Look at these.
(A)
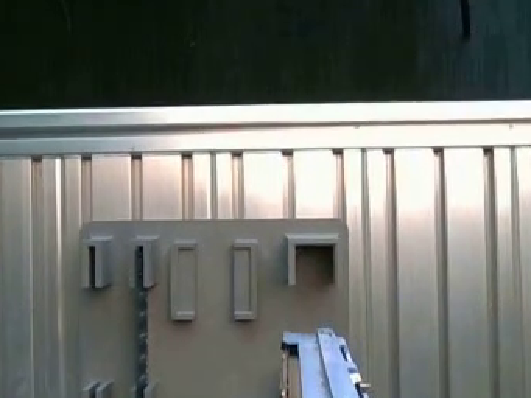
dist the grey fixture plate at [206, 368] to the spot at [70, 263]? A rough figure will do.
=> 13 cm
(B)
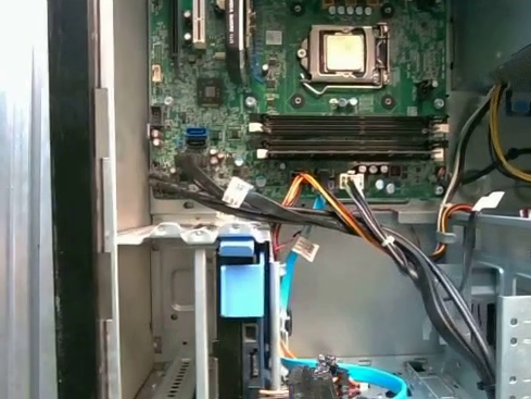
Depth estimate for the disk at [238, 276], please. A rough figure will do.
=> 21 cm
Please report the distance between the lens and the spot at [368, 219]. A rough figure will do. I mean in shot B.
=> 30 cm
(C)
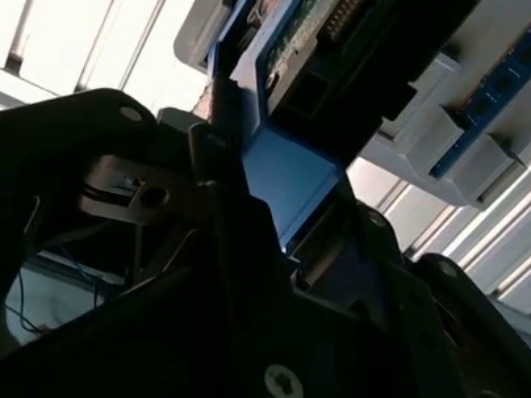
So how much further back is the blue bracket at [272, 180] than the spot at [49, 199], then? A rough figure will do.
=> 3 cm
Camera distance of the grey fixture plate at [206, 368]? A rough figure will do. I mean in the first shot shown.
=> 47 cm
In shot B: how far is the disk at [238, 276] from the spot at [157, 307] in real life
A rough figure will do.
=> 18 cm
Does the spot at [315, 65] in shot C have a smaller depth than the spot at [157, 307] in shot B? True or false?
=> True
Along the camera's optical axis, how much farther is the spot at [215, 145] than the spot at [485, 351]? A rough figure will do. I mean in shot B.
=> 11 cm
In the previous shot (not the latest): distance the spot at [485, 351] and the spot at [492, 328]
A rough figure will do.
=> 13 cm
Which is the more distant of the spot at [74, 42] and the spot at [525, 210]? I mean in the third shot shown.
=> The spot at [525, 210]
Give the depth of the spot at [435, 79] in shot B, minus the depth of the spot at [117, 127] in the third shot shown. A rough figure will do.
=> 26 cm
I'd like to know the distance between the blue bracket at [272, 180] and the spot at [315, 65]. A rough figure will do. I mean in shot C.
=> 3 cm
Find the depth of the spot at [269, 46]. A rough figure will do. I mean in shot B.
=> 36 cm
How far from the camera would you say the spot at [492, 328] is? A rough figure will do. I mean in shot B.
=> 36 cm
